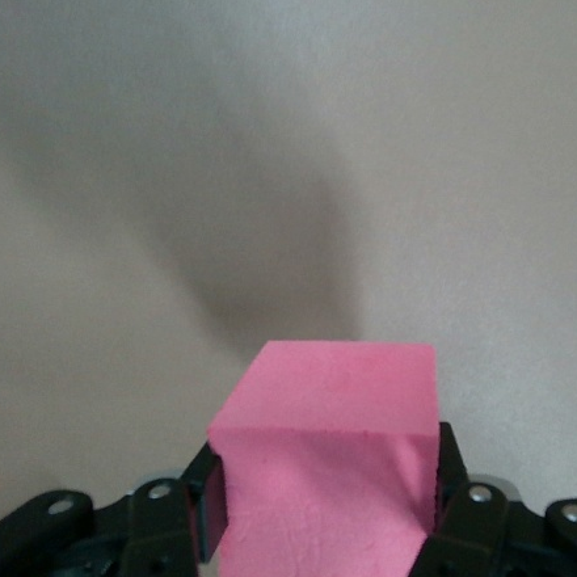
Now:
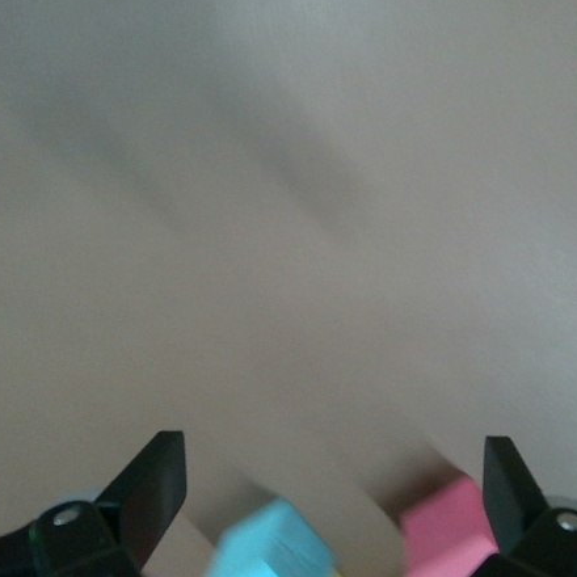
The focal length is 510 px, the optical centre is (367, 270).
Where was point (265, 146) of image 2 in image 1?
[181, 45]
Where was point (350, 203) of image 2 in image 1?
[281, 151]
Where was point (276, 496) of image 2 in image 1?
hidden
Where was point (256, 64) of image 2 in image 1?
out of view
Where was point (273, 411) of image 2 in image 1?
[118, 407]
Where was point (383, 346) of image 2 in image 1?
hidden
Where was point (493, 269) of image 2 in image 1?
[445, 276]
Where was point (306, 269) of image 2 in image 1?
[203, 225]
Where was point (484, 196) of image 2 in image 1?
[454, 180]
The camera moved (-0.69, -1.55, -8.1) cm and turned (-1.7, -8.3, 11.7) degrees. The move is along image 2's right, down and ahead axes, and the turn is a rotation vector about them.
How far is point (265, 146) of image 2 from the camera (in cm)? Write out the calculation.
Same point in image 1: (181, 45)
Lens distortion: small
Without the rotation = (181, 45) rotated by (1.7, 8.3, -11.7) degrees = (218, 72)
Parallax in y = 72 - 146 = -74 px
Pixels from centre = 72 - 270 = -198 px
Depth = (focal length * move down - pixels from centre * move ahead) / parallax = (510 * (-1.55) - (-198) * (-8.1)) / (-74) = (-790.5 - 1603.8) / (-74) = -2394.3 / (-74) = 32.4 cm
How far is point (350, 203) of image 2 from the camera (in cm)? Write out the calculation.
Same point in image 1: (281, 151)
Lens distortion: small
Without the rotation = (281, 151) rotated by (1.7, 8.3, -11.7) degrees = (331, 149)
Parallax in y = 149 - 203 = -54 px
Pixels from centre = 149 - 270 = -121 px
Depth = (focal length * move down - pixels from centre * move ahead) / parallax = (510 * (-1.55) - (-121) * (-8.1)) / (-54) = (-790.5 - 980.1) / (-54) = -1770.6 / (-54) = 32.8 cm
